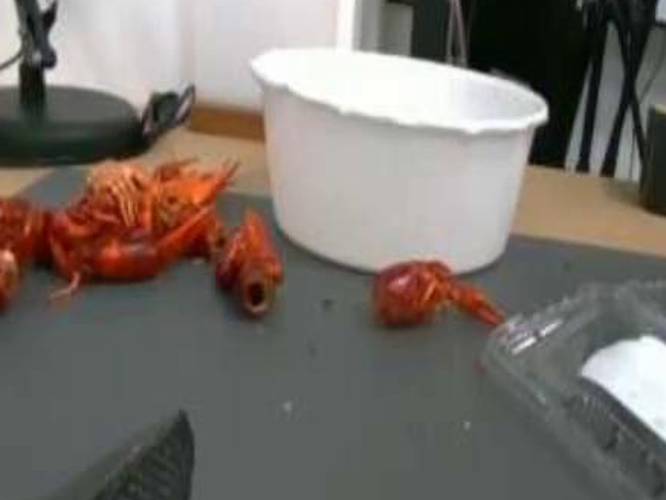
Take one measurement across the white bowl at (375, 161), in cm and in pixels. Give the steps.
Physical size ≈ 18.0 cm
Edges: (268, 146), (519, 182)
Size in pixels = √((519 − 268)² + (182 − 146)²) = 254 px
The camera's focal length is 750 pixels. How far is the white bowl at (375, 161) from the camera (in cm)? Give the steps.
Depth = focal length × physical size / size in pixels = 750 × 18.0 / 254 = 53.1 cm
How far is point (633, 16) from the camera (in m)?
1.945
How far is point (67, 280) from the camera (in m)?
0.458
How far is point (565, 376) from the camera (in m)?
0.411
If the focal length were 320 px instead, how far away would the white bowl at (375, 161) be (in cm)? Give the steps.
Depth = focal length × physical size / size in pixels = 320 × 18.0 / 254 = 22.7 cm
